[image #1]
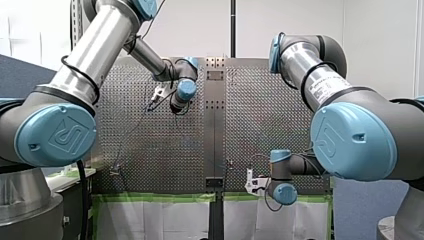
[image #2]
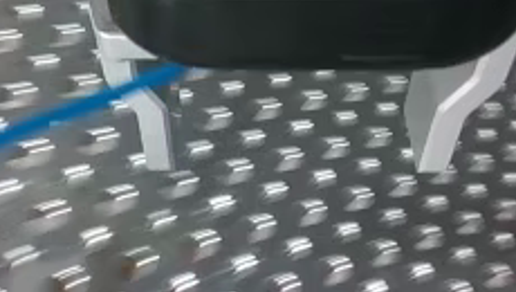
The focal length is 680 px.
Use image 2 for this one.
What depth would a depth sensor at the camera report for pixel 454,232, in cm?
About 24.1 cm.
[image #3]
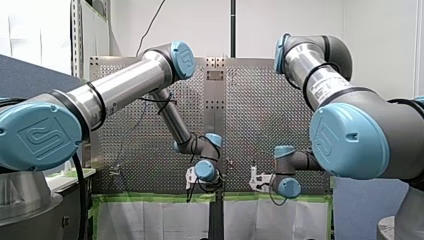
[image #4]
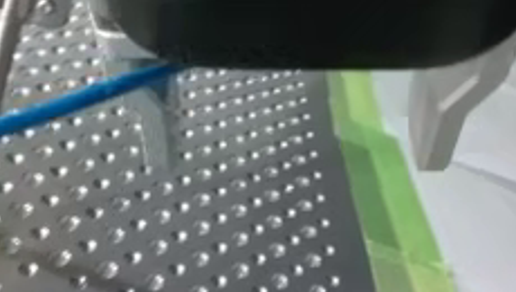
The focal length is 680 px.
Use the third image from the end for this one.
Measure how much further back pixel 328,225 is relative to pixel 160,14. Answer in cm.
I'd say 13.7 cm.
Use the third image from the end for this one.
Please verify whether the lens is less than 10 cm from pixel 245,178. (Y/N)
N
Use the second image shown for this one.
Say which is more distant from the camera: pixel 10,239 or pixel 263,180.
pixel 263,180
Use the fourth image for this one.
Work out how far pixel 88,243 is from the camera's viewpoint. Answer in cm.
Maybe 29.0 cm.
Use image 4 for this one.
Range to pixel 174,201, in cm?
Somewhere near 33.1 cm.
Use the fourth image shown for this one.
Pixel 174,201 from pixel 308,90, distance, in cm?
Approximately 17.7 cm.
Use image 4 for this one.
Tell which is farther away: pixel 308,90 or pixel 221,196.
That's pixel 308,90.
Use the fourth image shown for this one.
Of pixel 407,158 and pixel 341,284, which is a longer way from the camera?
Pixel 407,158 is more distant.
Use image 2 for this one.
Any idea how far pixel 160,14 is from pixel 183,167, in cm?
Close to 13.0 cm.
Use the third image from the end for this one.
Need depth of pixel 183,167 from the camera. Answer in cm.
21.2 cm or so.
